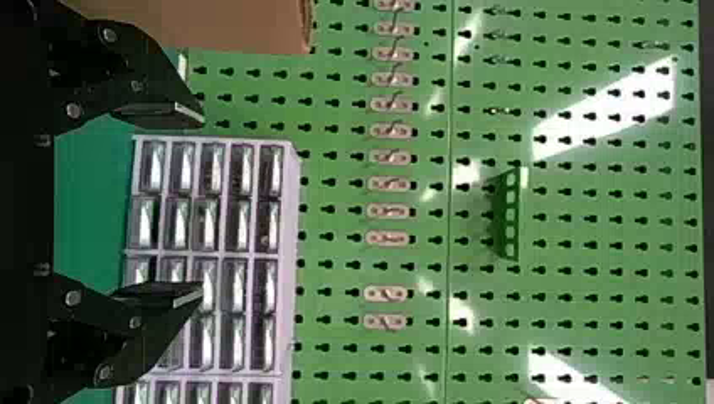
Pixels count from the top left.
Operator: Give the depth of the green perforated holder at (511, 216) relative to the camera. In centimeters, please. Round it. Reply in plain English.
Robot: Looking through the camera, the green perforated holder at (511, 216) is about 70 cm away.
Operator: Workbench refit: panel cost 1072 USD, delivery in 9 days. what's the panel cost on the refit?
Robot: 1072 USD
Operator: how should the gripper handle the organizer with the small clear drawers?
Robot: keep it level, grip gently
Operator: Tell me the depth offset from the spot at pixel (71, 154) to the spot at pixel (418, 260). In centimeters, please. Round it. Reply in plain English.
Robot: Relative to the spot at pixel (71, 154), the spot at pixel (418, 260) is further back by 30 cm.
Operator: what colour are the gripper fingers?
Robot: black
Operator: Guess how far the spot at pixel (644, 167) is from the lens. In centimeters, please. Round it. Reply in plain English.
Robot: The spot at pixel (644, 167) lies at roughly 78 cm from the camera.
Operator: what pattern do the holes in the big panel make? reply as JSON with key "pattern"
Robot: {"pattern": "regular rows of keyhole-shaped holes"}
